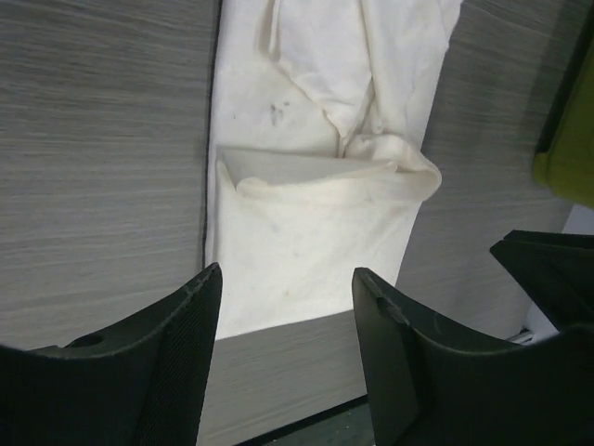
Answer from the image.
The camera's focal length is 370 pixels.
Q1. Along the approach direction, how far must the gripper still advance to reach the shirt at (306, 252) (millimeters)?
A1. 130 mm forward.

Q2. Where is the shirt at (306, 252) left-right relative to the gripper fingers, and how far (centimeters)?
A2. For the shirt at (306, 252): 1.3 cm to the right.

